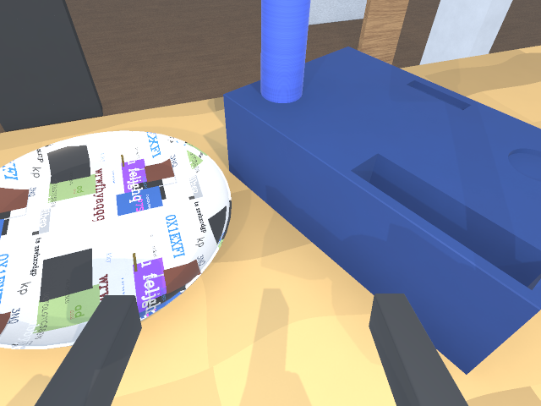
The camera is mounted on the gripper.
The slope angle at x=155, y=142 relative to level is 43°.
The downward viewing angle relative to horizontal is 46°.
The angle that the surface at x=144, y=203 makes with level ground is 0°.
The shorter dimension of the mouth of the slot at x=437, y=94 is 0.01 metres.
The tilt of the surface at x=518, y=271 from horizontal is 90°.
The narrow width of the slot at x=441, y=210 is 0.02 metres.
